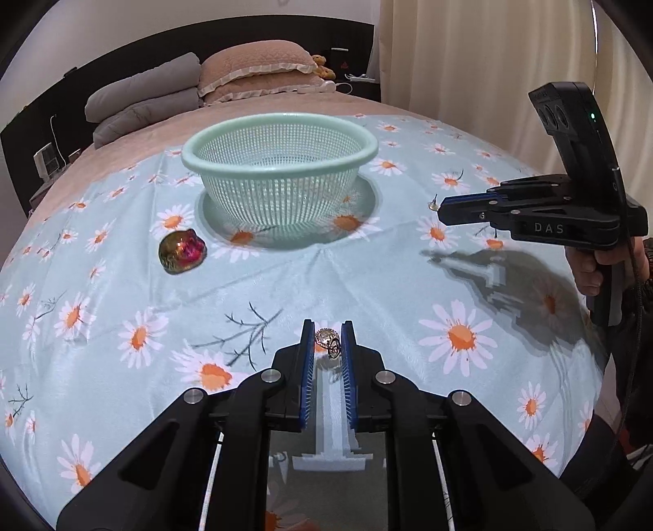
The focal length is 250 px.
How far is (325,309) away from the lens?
18.0 centimetres

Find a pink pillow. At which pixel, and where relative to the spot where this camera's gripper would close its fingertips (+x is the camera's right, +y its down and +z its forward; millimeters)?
(253, 70), offset (-373, -1044, 835)

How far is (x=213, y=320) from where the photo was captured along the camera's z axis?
0.551 feet

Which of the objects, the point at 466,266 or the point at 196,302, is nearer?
the point at 196,302

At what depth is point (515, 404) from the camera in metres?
0.123

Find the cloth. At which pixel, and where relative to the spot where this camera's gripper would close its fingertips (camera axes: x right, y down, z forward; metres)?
(367,286), offset (0.033, -0.019, 0.065)

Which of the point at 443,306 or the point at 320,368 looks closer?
the point at 320,368

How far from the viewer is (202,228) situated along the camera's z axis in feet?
0.778

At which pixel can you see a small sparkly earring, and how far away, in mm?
(327, 342), 157 mm

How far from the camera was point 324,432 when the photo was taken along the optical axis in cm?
11.7

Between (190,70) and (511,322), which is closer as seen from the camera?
(511,322)

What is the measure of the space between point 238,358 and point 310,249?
0.111 m

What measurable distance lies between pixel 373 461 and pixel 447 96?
1565 millimetres

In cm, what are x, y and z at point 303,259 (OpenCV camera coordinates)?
(-1.8, -0.6, 21.0)

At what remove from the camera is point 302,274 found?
20.0 cm

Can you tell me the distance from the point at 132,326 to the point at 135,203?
8.60 inches

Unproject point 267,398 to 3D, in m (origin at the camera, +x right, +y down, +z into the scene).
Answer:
(-0.019, 0.043, 0.072)

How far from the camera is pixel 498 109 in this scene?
824 mm

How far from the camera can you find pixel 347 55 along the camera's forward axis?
1.394m

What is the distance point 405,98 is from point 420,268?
1609 mm
